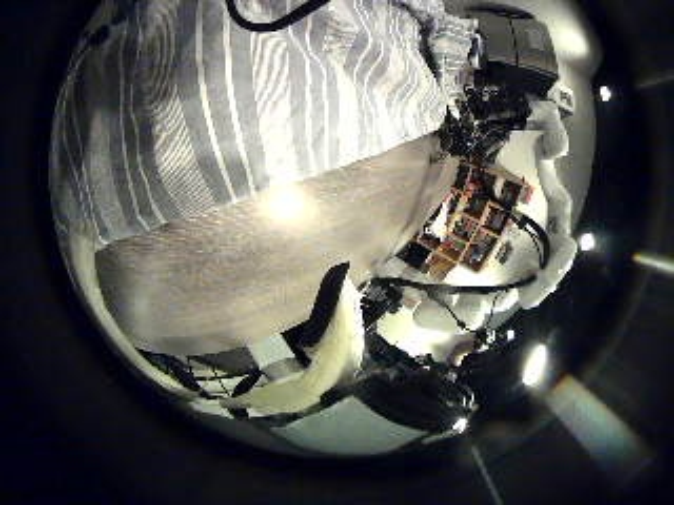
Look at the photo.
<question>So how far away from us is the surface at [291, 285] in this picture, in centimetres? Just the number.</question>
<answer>17.4</answer>
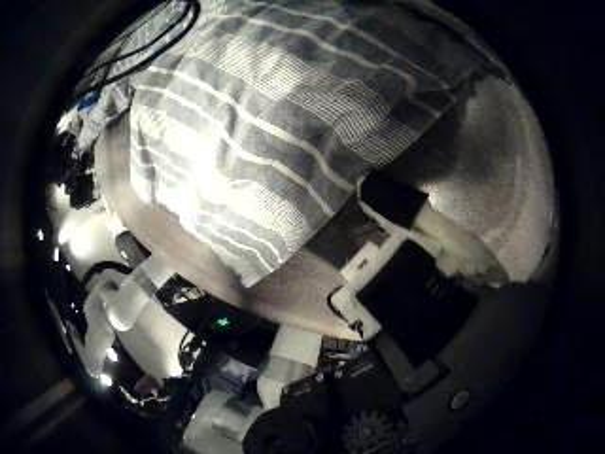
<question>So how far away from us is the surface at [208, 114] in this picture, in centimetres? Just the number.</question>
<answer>6.3</answer>
